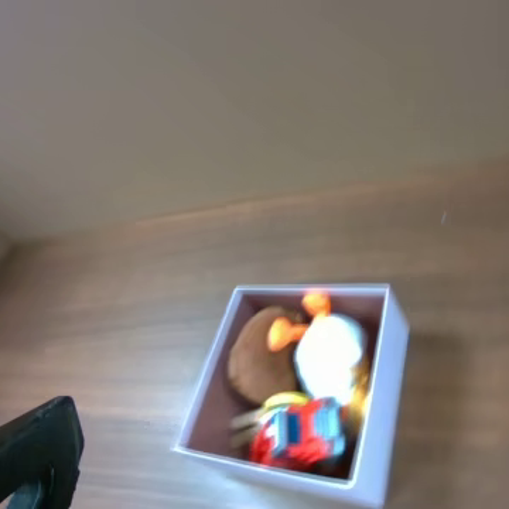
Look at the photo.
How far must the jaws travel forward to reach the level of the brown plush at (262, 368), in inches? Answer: Around 12.5 in forward.
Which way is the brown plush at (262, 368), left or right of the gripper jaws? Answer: That's left.
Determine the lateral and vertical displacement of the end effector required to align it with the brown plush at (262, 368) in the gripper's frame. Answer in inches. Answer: Go 2.2 in to the left and 9.4 in down.
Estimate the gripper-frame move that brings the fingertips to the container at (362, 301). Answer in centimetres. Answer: The hand-frame displacement from the fingertips to the container at (362, 301) is 5.1 cm to the right, 18.1 cm down and 35.5 cm forward.
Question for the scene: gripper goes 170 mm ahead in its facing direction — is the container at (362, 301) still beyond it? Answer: Yes.
